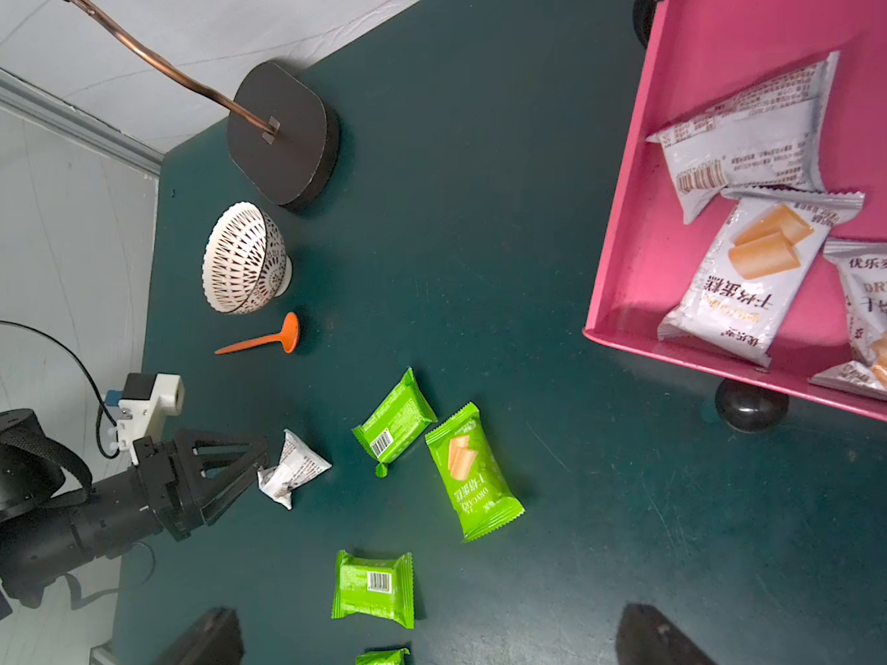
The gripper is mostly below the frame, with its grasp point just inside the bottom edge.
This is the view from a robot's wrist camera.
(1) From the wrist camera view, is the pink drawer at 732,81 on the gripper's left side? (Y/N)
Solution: N
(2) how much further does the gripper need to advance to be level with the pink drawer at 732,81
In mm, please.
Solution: 202 mm
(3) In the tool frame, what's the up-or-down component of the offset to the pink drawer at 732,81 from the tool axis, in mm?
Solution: up 117 mm
